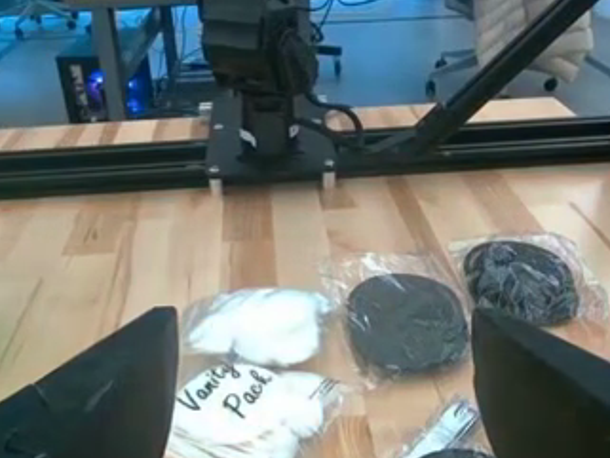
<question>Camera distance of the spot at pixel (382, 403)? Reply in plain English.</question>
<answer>35.6 cm or so.</answer>
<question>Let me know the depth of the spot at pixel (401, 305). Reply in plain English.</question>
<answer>Depth: 42.4 cm.</answer>
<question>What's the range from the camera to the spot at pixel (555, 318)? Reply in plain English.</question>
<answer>Its depth is about 41.0 cm.</answer>
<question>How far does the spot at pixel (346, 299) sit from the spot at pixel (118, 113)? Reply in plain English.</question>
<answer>approx 174.9 cm</answer>
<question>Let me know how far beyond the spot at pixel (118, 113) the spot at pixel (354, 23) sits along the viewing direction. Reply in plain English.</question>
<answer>The spot at pixel (354, 23) is farther by 230.0 cm.</answer>
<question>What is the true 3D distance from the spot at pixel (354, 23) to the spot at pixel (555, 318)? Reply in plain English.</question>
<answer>~417.0 cm</answer>
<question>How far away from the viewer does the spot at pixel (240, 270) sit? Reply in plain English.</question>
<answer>I'd estimate 47.2 cm.</answer>
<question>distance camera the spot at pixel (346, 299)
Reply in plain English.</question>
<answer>Somewhere near 43.2 cm.</answer>
